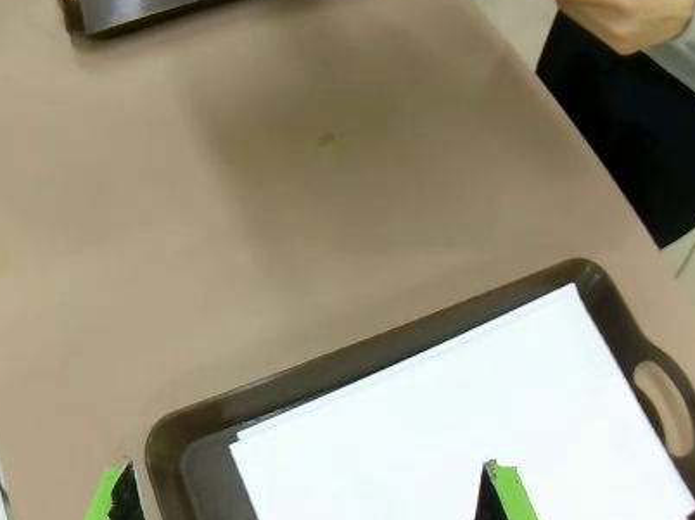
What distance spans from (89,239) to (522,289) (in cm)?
37.3

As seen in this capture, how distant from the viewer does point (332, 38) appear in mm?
643

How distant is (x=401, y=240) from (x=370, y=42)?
24.5 cm

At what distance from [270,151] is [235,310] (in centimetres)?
16.1

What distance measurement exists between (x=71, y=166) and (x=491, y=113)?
415 mm

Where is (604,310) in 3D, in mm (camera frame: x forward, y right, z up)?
(489, 214, -39)

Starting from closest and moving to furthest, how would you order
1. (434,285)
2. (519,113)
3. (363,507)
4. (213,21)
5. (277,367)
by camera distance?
(363,507), (277,367), (434,285), (519,113), (213,21)

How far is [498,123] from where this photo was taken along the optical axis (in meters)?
0.597

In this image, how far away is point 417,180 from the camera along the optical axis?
560 millimetres

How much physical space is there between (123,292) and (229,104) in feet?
0.712

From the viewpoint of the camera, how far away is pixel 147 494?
1.386 ft

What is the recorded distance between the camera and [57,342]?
0.476 m

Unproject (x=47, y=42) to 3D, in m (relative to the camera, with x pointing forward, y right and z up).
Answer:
(0.641, -0.345, 0.260)

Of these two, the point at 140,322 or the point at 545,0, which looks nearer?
the point at 140,322

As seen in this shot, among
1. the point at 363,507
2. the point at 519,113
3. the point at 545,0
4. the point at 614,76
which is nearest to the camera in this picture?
the point at 363,507

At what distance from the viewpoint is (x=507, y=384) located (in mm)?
467

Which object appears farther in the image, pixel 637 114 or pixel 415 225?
pixel 637 114

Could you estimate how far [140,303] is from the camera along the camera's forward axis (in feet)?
1.625

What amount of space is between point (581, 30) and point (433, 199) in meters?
0.369

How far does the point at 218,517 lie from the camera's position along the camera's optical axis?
0.411 metres

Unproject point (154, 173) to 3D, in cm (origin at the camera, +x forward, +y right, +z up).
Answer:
(55.6, -17.7, 8.1)

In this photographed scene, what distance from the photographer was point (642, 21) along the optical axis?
14.77 inches

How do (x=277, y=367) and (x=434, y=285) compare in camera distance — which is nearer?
(x=277, y=367)
